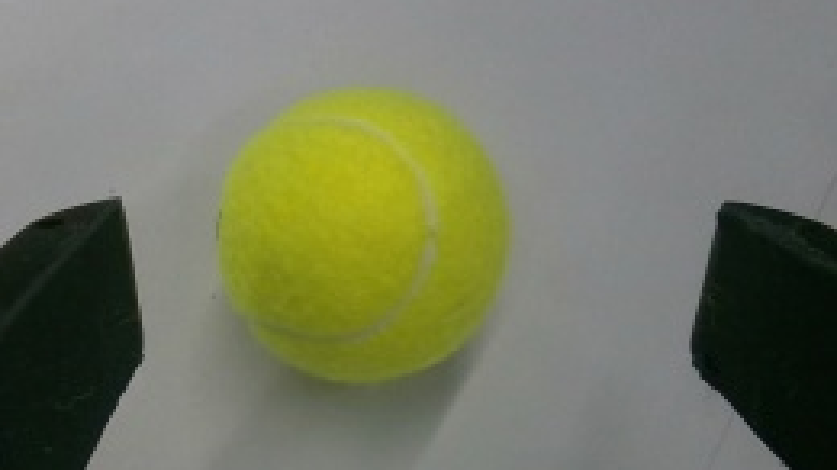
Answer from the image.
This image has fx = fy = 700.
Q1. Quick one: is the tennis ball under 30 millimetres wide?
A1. Nope

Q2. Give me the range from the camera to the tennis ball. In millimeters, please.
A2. 132 millimetres

